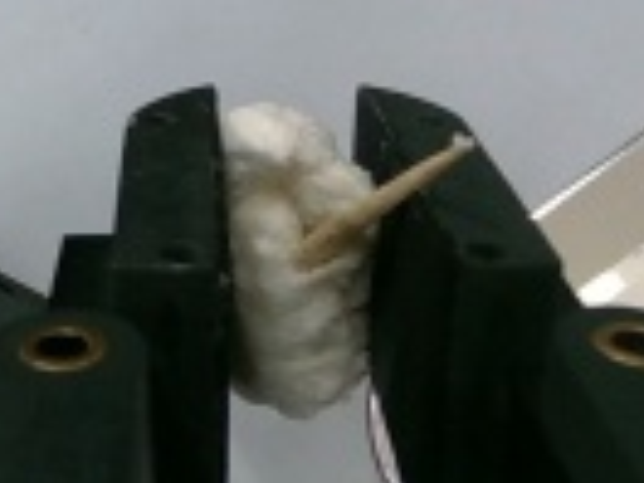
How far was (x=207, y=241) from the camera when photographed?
0.080m

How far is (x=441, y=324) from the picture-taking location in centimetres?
8.2

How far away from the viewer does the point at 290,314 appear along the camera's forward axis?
0.092 metres

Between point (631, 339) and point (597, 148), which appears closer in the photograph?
point (631, 339)

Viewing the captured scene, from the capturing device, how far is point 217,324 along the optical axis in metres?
0.079

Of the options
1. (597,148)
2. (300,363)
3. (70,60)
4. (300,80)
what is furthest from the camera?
(70,60)

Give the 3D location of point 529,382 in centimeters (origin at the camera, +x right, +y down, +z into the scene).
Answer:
(1.5, 1.0, 8.1)

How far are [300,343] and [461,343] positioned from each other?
0.69 inches

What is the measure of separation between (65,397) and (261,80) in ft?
0.775

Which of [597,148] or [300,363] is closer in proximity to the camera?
[300,363]

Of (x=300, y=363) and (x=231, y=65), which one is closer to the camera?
(x=300, y=363)

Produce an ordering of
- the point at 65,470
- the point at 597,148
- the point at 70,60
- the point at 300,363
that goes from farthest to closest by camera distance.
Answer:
1. the point at 70,60
2. the point at 597,148
3. the point at 300,363
4. the point at 65,470

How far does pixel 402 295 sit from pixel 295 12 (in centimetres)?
23.0

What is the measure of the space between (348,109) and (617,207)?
8.6 cm

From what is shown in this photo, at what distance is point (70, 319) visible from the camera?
0.073 metres

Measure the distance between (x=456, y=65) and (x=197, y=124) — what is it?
173 millimetres

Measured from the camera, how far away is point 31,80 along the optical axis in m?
0.347

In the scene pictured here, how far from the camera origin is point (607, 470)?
0.218ft

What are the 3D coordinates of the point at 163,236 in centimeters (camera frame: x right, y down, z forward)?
(-1.2, 0.0, 8.1)

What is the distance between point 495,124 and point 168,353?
0.181 metres

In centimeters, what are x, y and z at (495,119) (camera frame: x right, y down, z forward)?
(3.9, -2.9, 24.9)

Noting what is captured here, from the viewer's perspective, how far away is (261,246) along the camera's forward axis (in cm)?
9.3

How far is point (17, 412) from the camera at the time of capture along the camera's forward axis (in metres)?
0.065
